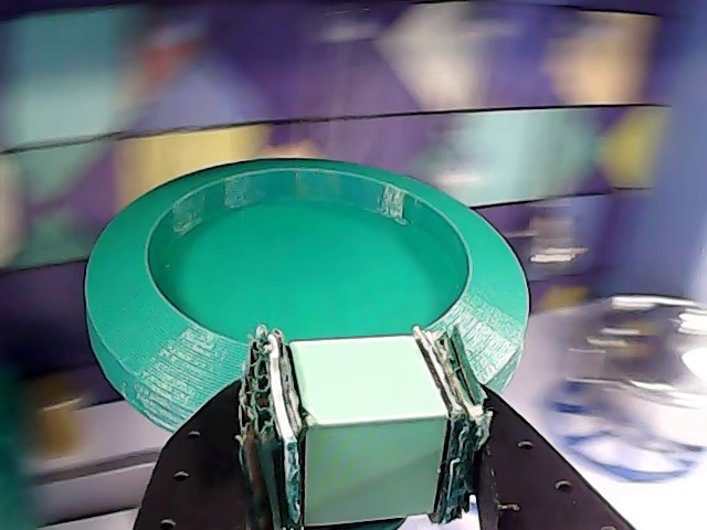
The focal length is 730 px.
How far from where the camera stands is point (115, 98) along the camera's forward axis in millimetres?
320

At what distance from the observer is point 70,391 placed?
1.204 ft

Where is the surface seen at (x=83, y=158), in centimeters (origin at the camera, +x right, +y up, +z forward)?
(-13.5, 4.7, 32.4)

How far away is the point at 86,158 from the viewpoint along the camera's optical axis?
1.066ft

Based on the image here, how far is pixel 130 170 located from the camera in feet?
1.10

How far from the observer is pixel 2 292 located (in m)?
0.33

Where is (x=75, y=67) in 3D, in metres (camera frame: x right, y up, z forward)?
(-0.133, 0.085, 0.307)

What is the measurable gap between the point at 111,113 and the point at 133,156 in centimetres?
2.3

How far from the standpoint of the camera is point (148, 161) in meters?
0.34

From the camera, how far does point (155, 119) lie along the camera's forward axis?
33.2 cm

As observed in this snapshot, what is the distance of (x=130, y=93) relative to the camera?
0.32 metres

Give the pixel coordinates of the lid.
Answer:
(305, 271)

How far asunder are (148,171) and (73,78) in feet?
0.18
